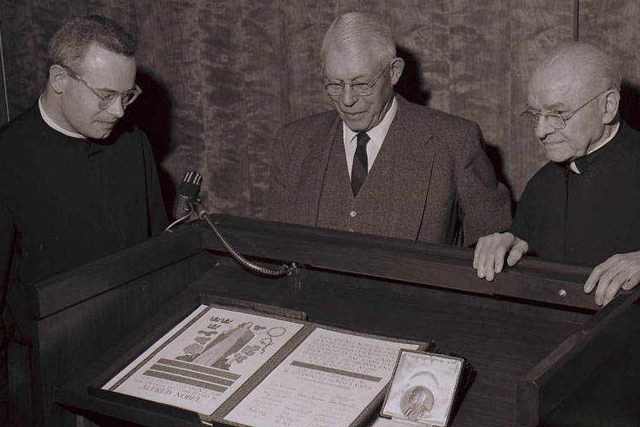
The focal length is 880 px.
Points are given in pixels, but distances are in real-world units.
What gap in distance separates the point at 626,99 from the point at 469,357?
6.64ft

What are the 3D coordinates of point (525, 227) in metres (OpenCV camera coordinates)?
(0.70, 0.05, 3.00)

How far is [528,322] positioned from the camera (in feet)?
7.43

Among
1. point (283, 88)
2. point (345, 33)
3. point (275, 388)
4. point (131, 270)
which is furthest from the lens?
point (283, 88)

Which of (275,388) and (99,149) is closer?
(275,388)

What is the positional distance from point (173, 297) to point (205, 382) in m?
0.51

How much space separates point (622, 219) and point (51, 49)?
201 centimetres

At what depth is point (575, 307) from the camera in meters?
2.19

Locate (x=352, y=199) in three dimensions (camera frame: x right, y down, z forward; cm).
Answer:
(12, -5, 332)

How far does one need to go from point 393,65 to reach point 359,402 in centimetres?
168

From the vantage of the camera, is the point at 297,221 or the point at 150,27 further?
the point at 150,27

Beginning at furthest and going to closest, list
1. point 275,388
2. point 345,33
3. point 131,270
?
point 345,33, point 131,270, point 275,388

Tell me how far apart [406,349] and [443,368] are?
0.34 ft

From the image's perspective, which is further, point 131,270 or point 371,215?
point 371,215

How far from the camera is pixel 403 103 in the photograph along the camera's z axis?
3.43 meters

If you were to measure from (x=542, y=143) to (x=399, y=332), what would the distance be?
0.91 metres

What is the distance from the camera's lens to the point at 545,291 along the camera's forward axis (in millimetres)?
2183

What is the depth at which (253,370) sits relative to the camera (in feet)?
7.06

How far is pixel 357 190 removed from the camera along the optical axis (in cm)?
334

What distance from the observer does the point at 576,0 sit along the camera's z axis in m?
3.70

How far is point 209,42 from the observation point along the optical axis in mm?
4636

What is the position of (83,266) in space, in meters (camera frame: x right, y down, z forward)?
(-0.61, 0.14, 2.29)

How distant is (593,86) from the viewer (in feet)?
8.87
